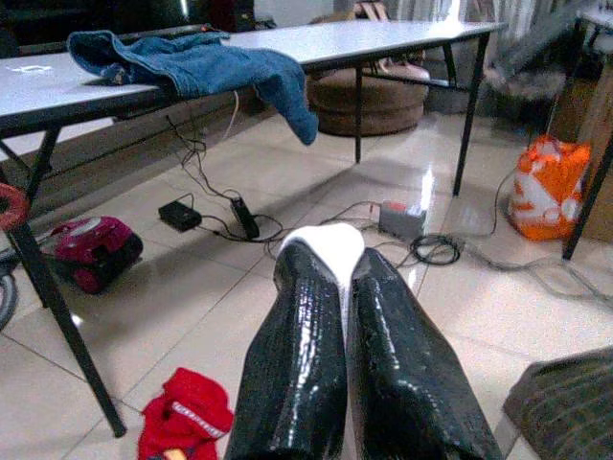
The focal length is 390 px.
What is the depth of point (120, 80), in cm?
59.7
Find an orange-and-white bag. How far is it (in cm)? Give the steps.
Position in the image: (539, 189)
Opposite edges: (538, 241), (556, 139)
Apparent span = sqrt((556 - 538)^2 + (241 - 139)^2) = 104 px
Real span ≈ 34.3 cm
Depth = focal length * real span / apparent span = 390 * 34.3 / 104 = 128.6 cm
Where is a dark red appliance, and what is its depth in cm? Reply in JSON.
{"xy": [91, 251], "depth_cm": 112.5}
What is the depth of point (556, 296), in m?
1.084
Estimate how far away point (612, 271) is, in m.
1.161
